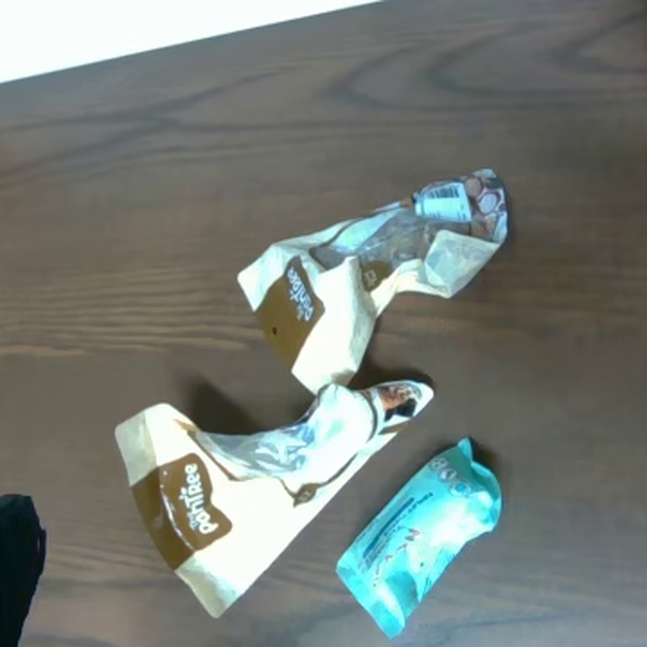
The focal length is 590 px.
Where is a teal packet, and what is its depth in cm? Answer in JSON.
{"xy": [443, 511], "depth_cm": 35.2}
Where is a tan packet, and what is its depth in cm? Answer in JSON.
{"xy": [322, 281], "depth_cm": 42.0}
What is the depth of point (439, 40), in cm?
53.0
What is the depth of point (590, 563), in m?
0.364
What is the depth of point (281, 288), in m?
0.463
